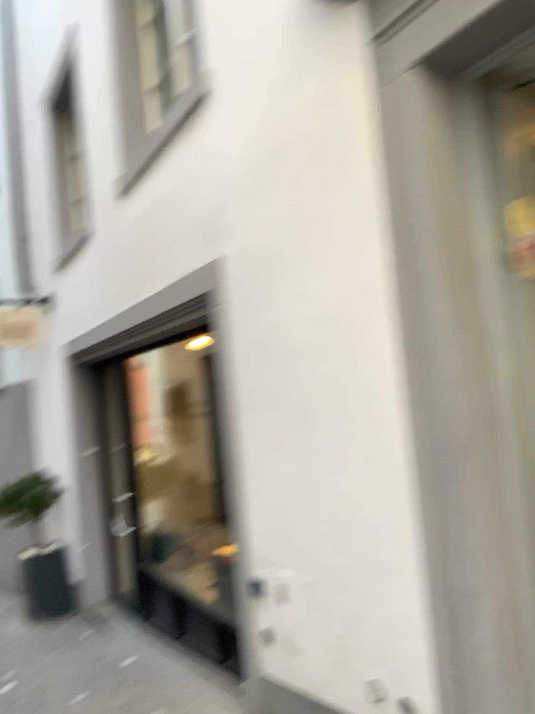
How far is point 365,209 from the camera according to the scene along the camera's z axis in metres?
1.94

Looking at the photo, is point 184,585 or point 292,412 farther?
point 184,585

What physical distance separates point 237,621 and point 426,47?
8.25 ft

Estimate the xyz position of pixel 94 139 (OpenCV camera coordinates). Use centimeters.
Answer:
(-126, -154, 439)

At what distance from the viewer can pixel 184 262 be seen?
311 centimetres

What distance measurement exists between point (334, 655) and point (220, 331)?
4.65 ft

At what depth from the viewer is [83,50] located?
14.4 ft

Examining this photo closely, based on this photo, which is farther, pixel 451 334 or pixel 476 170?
pixel 476 170

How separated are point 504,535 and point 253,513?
1.16 metres

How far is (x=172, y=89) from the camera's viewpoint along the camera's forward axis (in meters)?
3.41

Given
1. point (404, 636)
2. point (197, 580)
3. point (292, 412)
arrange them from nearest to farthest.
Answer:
point (404, 636) → point (292, 412) → point (197, 580)

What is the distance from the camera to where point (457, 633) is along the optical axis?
173cm

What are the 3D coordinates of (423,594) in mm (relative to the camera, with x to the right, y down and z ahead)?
(476, 740, 1810)

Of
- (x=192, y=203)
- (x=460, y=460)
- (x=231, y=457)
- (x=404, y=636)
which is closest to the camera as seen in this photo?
(x=460, y=460)

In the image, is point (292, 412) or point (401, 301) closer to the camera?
point (401, 301)

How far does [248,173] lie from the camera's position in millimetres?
2520

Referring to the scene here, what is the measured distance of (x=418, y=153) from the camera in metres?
1.81

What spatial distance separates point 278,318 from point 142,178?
5.68 ft

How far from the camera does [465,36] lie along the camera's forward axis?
64.4 inches

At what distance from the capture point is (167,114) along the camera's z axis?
341 centimetres

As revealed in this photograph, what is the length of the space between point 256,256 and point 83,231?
272cm

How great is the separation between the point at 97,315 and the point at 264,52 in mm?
2665

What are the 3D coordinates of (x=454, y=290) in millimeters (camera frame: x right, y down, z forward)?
(571, -180, 1819)
